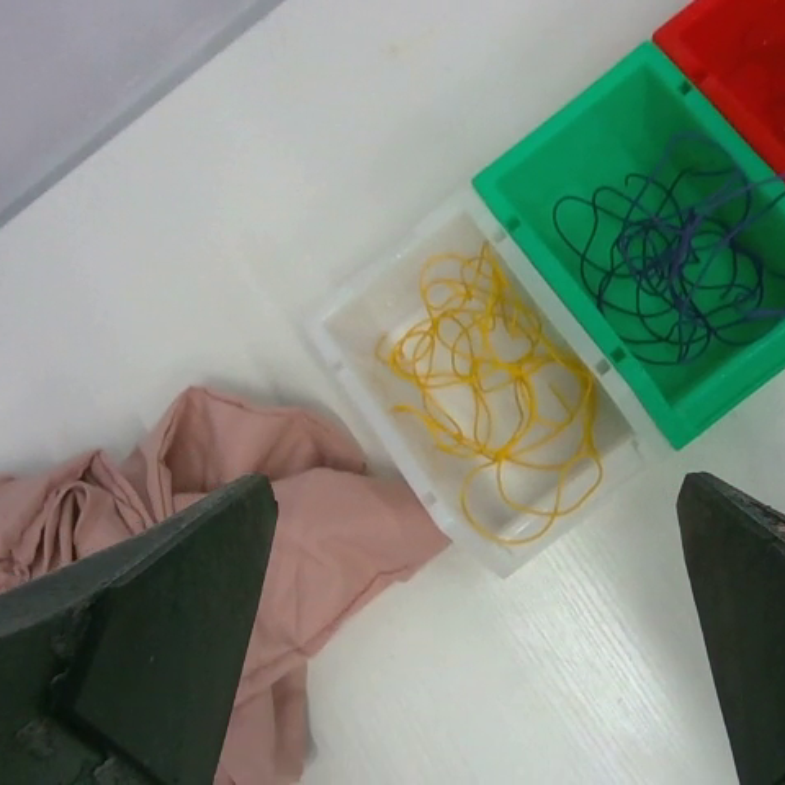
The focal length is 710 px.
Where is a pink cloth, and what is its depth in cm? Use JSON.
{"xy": [7, 527], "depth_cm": 39.8}
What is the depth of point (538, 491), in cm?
42.8
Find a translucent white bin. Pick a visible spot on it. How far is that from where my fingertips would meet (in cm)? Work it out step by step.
Where the fingertips would meet: at (474, 483), depth ≈ 14.9 cm
Translucent white bin: at (373, 309), depth ≈ 40.0 cm
Ahead = object depth − fingertip depth = 40.0 − 14.9 = 25.1 cm
Right of the fingertips ≈ -6.1 cm
Down from the fingertips ≈ -6.7 cm
Straight-line distance = √(ahead² + right² + down²) = √(25.1² + (-6.1)² + (-6.7)²) = 26.7 cm
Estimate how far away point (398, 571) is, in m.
0.419
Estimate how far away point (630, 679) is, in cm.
41.2
